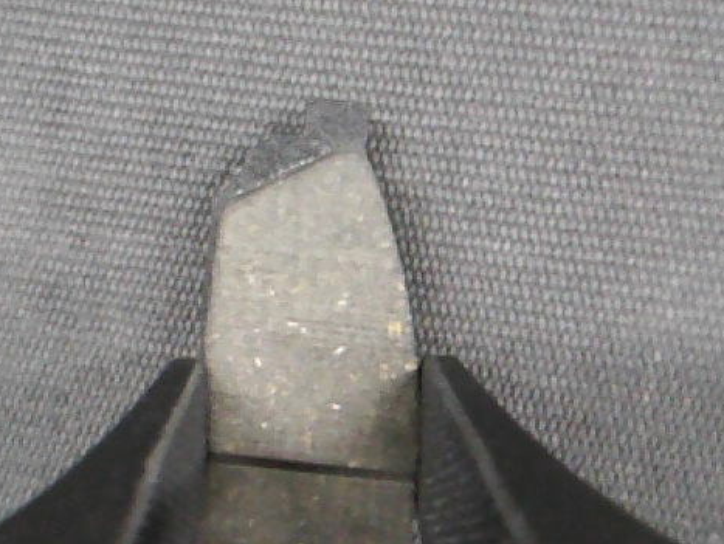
[INFO] pixel (276, 502) observed depth: 12cm
[INFO] pixel (625, 462) distance from viewpoint: 15cm
[INFO] pixel (540, 468) observed depth: 9cm
[INFO] pixel (338, 259) observed depth: 12cm
[INFO] pixel (518, 510) depth: 8cm
[INFO] true distance pixel (276, 502) to pixel (338, 259): 4cm
[INFO] pixel (127, 457) depth estimate: 9cm
[INFO] distance between pixel (127, 457) and pixel (518, 510): 4cm
